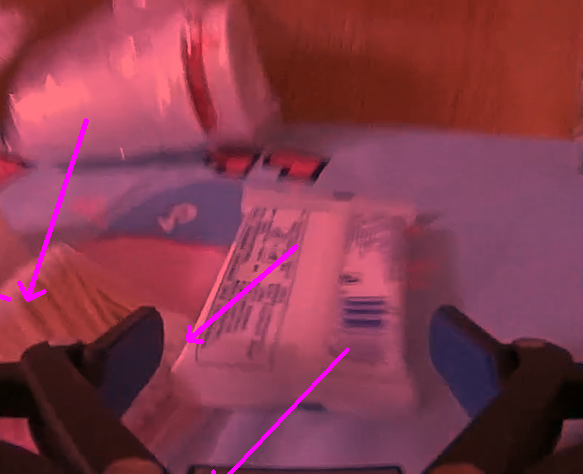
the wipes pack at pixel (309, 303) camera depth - 17 cm
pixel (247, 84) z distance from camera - 28 cm
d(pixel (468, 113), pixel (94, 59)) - 23 cm
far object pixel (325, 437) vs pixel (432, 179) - pixel (432, 179)
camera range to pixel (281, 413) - 15 cm
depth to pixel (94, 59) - 27 cm
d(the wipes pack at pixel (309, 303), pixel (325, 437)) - 4 cm
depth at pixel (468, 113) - 32 cm
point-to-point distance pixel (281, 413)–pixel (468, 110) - 24 cm
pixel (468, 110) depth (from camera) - 32 cm
